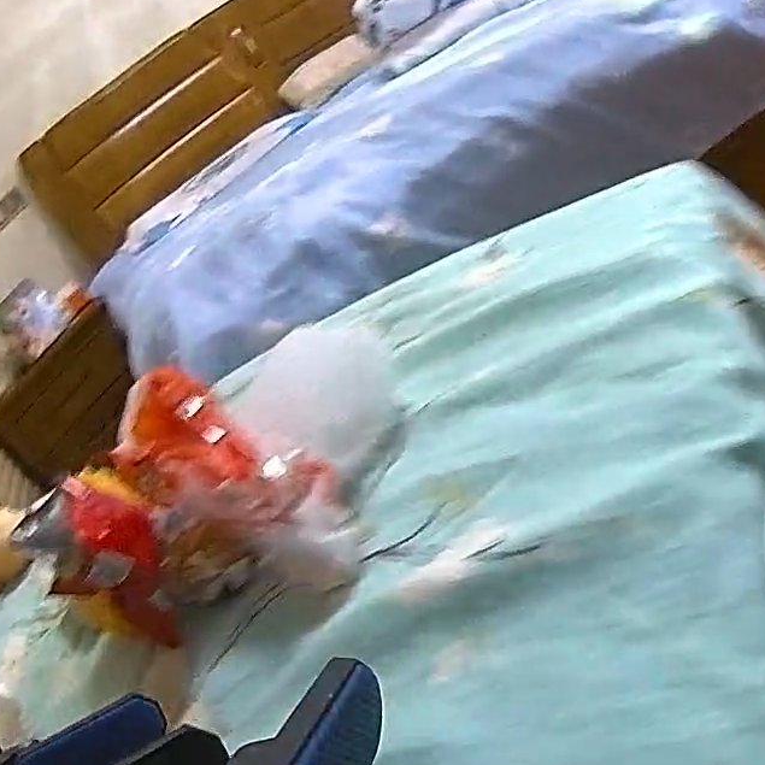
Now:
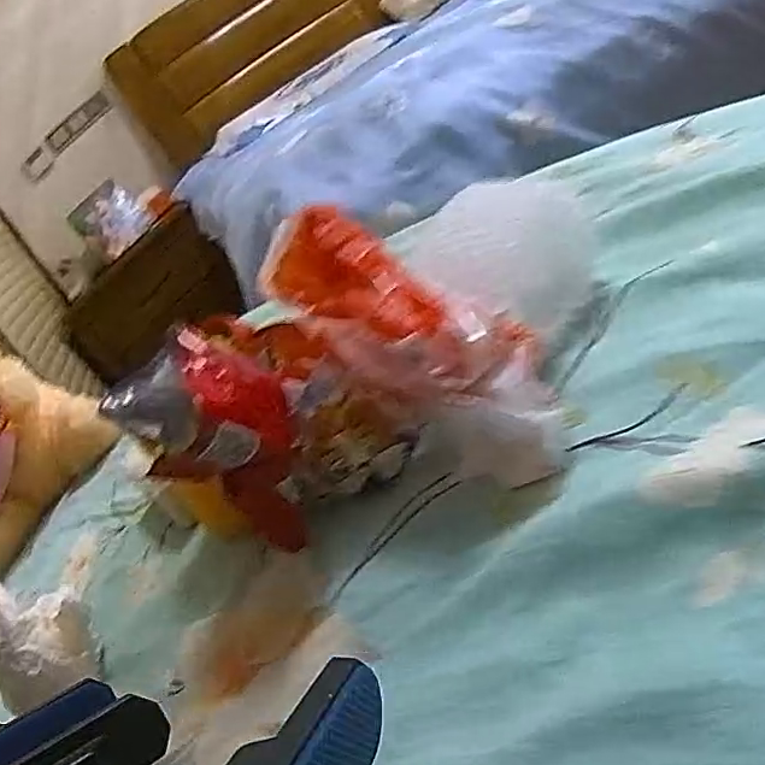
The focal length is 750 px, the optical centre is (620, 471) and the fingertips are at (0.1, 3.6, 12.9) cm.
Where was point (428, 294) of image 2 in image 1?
[243, 442]
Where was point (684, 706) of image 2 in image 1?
[415, 761]
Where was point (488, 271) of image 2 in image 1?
[298, 413]
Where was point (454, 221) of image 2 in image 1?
[274, 369]
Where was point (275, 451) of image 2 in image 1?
[146, 570]
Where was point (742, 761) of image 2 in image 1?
out of view
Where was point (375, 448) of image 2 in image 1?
[224, 563]
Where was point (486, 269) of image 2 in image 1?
[296, 411]
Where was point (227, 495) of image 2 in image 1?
[115, 606]
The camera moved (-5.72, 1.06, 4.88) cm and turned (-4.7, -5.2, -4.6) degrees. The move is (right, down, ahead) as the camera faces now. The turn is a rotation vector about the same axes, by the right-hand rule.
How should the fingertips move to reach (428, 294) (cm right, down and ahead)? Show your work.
In image 1: (243, 442)
Lens distortion: too large to triangulate
Depth ≈ 21.9 cm
Right of the camera ≈ -5.8 cm
Down from the camera ≈ -5.4 cm
Offset = (right, down, depth) − fingertips = (-5.8, -5.4, 21.9) − (0.1, 3.6, 12.9) = (-5.9, -9.0, 9.0) cm
Is that point where the fingertips would close? no
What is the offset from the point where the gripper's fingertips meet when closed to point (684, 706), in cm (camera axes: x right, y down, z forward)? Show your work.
In image 1: (415, 761)
Lens distortion: too large to triangulate
Depth ≈ 14.9 cm
Right of the camera ≈ 1.3 cm
Down from the camera ≈ 4.9 cm
Offset = (right, down, depth) − fingertips = (1.3, 4.9, 14.9) − (0.1, 3.6, 12.9) = (1.2, 1.3, 2.0) cm
Is that point where the fingertips would close? no
